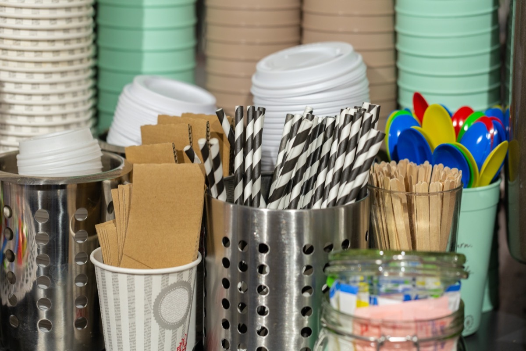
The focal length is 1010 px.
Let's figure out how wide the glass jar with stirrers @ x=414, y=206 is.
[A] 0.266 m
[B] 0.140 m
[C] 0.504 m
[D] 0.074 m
D
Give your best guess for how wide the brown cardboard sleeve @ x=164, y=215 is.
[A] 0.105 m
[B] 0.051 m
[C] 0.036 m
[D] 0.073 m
B
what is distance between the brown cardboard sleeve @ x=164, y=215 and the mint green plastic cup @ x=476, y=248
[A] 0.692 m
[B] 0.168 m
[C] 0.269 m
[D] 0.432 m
C
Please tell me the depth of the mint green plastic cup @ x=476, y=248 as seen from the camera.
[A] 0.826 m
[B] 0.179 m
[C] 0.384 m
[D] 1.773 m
A
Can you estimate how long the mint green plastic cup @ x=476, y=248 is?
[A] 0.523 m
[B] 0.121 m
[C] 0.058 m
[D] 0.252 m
B
